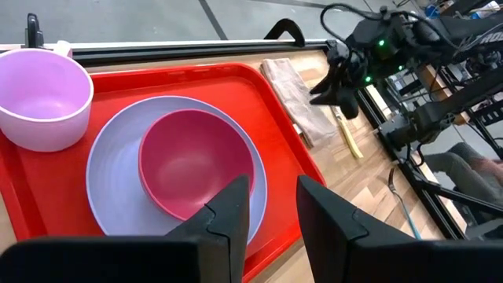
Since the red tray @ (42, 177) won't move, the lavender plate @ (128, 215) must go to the left in the image to meet it.
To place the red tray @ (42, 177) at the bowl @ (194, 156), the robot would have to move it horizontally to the right in the image.
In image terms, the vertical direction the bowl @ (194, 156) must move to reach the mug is up.
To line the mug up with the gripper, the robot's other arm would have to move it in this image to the right.
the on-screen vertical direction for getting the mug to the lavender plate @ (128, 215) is down
